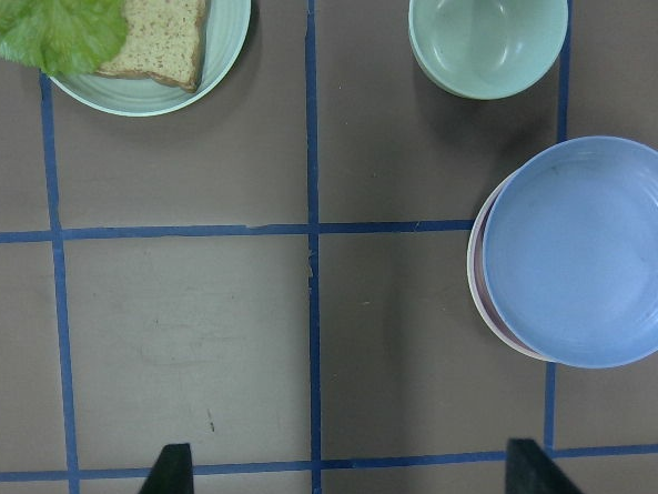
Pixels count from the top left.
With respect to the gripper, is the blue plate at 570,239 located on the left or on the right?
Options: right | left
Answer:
right
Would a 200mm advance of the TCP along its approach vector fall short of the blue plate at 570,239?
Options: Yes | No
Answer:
Yes
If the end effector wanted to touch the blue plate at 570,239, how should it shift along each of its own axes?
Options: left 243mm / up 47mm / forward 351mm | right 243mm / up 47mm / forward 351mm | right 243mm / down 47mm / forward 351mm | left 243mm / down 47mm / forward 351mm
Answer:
right 243mm / up 47mm / forward 351mm
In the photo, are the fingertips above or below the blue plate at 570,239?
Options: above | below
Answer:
below
